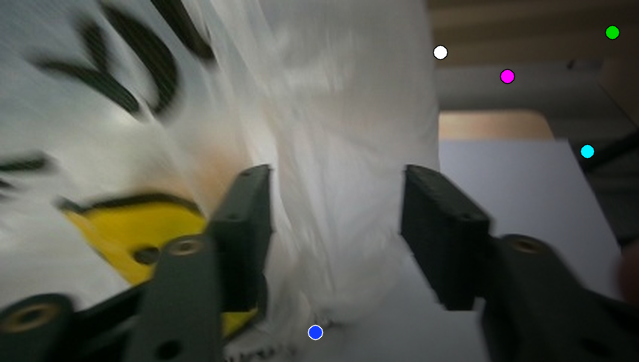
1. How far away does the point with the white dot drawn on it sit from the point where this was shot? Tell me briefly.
I'd say 1.32 meters.
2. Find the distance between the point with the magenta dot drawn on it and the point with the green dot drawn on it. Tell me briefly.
0.81 meters
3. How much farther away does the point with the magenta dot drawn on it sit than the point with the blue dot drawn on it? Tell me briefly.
The gap is 1.71 meters.
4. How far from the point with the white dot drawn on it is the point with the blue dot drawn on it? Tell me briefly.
1.37 meters
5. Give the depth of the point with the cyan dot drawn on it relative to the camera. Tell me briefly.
I'd estimate 1.29 meters.
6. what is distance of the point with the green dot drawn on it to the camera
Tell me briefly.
About 1.13 meters from the camera.
